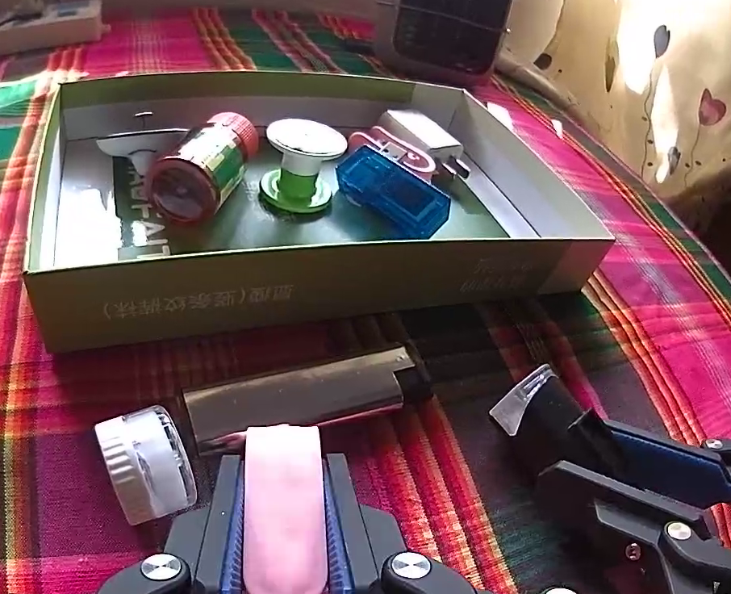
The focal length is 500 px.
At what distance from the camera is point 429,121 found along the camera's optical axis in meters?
0.28

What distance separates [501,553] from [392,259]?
10.0 centimetres

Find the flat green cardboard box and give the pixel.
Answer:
[280,299]

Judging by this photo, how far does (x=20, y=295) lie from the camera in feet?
0.48

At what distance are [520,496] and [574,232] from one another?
0.14m

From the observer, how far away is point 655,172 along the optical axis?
1.720 ft

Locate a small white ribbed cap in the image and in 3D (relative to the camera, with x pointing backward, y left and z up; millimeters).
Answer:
[144, 464], at (-98, 48, -37)

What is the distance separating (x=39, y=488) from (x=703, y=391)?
29.4 centimetres

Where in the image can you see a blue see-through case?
[393, 191]

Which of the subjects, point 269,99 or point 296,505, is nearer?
point 296,505

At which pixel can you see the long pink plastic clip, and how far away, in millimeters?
[284, 520], 96 millimeters

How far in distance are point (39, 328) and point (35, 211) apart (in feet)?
0.12

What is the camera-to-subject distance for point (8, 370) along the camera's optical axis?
0.13 meters

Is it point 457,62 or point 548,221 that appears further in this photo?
point 457,62

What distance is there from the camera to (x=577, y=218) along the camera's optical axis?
0.24m

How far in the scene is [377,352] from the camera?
0.526 feet

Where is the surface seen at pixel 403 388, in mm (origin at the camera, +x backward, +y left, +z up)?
(-153, -12, -28)

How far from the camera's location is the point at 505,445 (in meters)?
0.16

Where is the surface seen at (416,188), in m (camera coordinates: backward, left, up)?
(-0.220, -0.024, 0.049)

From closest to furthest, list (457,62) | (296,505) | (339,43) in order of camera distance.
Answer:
(296,505) → (457,62) → (339,43)

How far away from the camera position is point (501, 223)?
261mm
